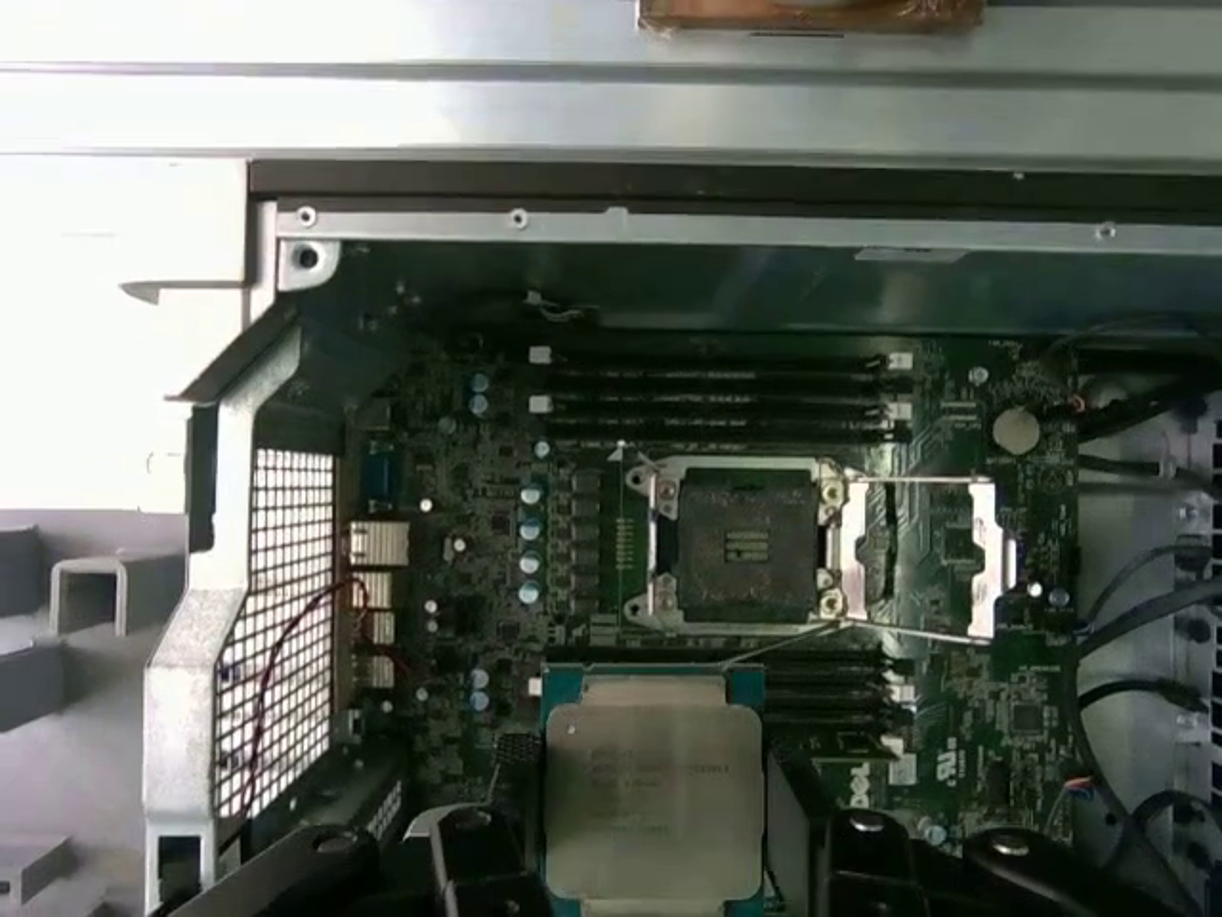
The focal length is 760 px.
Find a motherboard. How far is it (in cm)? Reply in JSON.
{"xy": [837, 511], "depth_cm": 31.9}
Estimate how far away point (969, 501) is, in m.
0.324
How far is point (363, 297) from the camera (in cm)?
22.5
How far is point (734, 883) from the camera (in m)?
0.148
